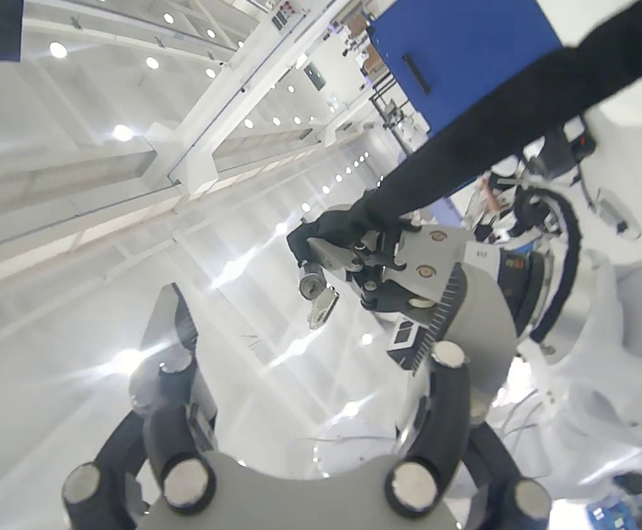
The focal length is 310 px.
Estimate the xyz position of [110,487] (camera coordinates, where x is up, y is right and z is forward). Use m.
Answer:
(-0.053, -0.049, 0.063)

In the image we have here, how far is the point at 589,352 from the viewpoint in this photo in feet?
0.55

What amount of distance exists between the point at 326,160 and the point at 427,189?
276.61 inches

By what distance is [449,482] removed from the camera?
6.2 cm

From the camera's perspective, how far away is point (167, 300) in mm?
102

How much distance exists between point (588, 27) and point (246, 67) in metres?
4.99

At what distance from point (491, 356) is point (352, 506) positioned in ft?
0.18

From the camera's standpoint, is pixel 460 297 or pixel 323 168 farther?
pixel 323 168

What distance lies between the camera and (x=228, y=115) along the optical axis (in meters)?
4.38

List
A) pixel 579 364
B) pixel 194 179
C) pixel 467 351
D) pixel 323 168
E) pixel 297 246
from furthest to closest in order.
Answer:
pixel 323 168, pixel 194 179, pixel 297 246, pixel 579 364, pixel 467 351

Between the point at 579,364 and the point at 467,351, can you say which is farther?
the point at 579,364

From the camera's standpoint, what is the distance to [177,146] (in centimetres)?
429.2

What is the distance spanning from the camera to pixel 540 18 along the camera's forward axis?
905 millimetres

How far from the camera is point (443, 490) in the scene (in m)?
0.06

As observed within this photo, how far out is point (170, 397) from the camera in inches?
3.05

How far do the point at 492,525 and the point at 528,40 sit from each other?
4.163 feet

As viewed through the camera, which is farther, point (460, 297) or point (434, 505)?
point (460, 297)

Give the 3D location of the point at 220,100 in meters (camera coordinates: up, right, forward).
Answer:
(2.380, -1.441, 4.360)

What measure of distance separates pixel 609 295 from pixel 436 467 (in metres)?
0.16

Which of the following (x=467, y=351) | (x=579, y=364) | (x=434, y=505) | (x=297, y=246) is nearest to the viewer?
(x=434, y=505)

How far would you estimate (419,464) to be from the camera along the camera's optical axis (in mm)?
64

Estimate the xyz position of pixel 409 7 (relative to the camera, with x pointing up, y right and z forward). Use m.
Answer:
(0.801, 0.278, 0.981)

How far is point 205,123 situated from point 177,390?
4984mm
